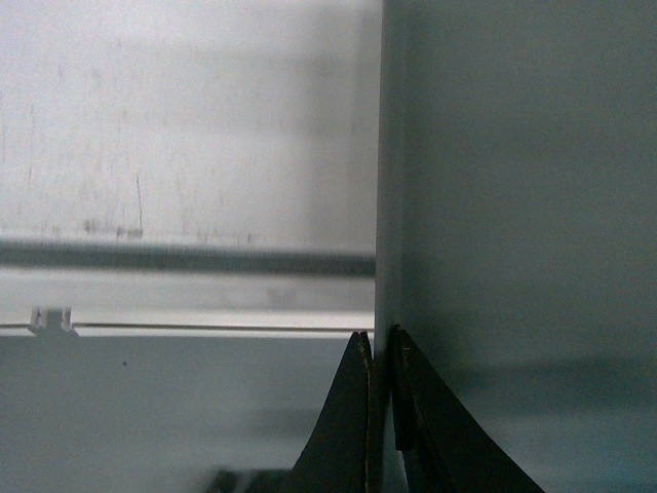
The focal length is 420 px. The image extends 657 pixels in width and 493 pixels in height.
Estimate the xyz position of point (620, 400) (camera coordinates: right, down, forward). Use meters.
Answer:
(0.075, 0.039, 0.109)

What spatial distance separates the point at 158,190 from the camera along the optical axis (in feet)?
0.429

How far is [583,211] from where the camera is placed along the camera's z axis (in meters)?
0.117

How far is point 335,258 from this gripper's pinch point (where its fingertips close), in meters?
0.044

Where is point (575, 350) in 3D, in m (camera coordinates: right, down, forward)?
(0.063, 0.026, 0.110)

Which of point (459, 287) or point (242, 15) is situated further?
point (242, 15)

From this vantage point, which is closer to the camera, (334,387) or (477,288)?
(334,387)

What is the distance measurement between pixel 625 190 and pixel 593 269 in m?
0.025

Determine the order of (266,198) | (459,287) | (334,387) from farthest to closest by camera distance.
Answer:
(266,198) > (459,287) > (334,387)

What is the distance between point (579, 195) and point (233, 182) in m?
0.104

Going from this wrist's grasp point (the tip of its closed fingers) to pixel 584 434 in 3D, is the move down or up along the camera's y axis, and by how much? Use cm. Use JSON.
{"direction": "down", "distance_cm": 2.5}

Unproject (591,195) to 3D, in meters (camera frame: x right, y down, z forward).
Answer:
(0.072, -0.017, 0.117)

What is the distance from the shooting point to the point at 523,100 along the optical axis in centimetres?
12.1

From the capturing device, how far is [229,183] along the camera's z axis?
0.134 meters

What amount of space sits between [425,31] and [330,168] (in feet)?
0.169

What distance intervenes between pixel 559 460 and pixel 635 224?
0.221 ft

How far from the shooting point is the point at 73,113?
0.129m

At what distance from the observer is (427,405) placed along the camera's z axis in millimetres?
73

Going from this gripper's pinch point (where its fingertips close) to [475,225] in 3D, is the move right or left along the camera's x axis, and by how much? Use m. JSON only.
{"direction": "right", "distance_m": 0.029}

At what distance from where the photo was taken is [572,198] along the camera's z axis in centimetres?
11.7

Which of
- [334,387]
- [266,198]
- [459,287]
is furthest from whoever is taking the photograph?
[266,198]

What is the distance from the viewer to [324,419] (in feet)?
0.229

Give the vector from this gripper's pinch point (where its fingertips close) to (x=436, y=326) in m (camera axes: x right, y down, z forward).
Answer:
(0.016, -0.004, 0.006)

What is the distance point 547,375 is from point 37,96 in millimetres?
171

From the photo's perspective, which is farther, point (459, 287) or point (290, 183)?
point (290, 183)

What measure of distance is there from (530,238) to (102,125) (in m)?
0.134

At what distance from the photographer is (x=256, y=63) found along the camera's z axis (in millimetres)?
138
